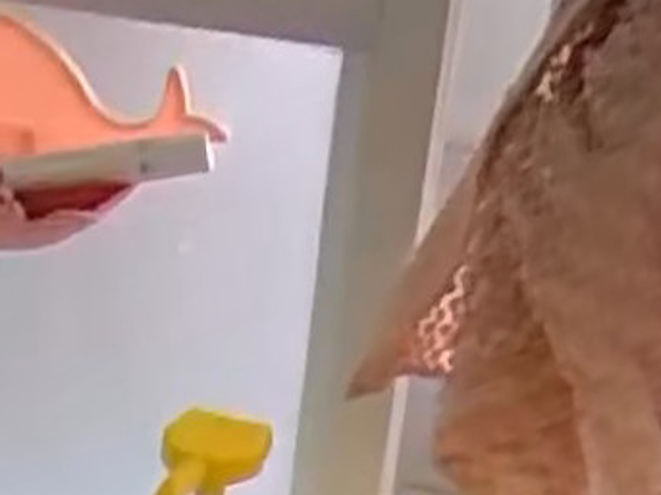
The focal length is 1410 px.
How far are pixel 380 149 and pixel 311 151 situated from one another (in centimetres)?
4.7

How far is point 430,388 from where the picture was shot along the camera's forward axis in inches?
24.29

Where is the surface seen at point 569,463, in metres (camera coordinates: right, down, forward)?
(0.086, 0.078, 0.516)

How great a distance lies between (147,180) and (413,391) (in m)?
0.146

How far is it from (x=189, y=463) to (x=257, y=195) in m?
0.228

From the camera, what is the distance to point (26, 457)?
647mm

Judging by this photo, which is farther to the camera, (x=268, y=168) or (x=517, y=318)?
(x=268, y=168)

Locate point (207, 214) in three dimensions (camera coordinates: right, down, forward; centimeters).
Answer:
(-5.4, -1.4, 61.3)

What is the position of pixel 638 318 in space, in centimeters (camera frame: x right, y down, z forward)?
(10.3, 2.4, 47.9)

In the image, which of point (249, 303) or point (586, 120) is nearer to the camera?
point (586, 120)

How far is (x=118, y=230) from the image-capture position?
590 millimetres

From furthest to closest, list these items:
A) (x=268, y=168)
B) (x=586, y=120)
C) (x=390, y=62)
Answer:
(x=268, y=168)
(x=390, y=62)
(x=586, y=120)

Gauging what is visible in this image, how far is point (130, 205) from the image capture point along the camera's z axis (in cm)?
59.0

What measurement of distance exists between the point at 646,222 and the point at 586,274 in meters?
0.026

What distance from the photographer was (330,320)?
2.076 ft

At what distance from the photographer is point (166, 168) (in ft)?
1.968

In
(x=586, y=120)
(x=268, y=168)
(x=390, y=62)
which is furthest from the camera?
(x=268, y=168)

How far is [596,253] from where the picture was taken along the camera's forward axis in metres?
0.482

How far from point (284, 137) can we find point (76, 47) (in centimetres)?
9.6

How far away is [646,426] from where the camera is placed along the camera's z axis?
1.550 ft

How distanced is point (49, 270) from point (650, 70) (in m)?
0.256

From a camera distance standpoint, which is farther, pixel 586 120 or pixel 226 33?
pixel 226 33

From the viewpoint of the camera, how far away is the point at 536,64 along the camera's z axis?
1.719 ft
